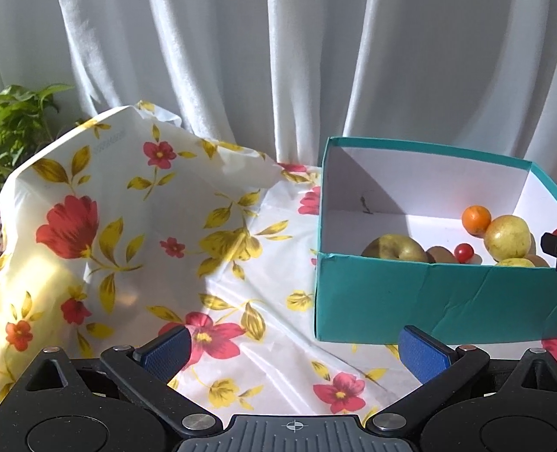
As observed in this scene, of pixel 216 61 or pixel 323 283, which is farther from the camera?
pixel 216 61

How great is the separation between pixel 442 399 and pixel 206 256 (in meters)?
0.337

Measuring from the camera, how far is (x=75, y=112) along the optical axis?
0.532 m

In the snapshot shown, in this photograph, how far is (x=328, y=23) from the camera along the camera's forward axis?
376mm

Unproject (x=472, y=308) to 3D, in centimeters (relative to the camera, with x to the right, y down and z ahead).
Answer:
(15.5, 6.4, 22.1)

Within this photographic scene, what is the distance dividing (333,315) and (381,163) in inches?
8.40

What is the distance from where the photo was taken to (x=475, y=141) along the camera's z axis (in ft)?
1.508

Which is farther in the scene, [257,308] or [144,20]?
[144,20]

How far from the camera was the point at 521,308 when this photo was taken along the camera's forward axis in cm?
21.4

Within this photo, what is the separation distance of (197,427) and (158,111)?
20.59 inches

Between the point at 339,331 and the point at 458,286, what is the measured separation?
10.9cm

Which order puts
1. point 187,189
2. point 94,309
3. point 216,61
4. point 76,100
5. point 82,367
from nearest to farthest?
point 82,367 → point 94,309 → point 187,189 → point 216,61 → point 76,100

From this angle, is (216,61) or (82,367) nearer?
(82,367)

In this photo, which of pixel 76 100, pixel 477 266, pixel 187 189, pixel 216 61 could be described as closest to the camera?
pixel 477 266

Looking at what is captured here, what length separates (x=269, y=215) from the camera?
43.2 cm

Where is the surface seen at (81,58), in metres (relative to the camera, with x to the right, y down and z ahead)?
(-0.341, -0.295, 0.429)

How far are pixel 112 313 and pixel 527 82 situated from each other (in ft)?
2.143

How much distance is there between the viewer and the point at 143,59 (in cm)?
45.0

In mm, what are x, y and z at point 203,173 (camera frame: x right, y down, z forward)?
(-99, -70, 418)

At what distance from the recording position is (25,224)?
23.3 centimetres

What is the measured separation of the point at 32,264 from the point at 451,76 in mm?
576

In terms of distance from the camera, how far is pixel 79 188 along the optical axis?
29.6 cm

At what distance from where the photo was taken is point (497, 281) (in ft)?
0.651
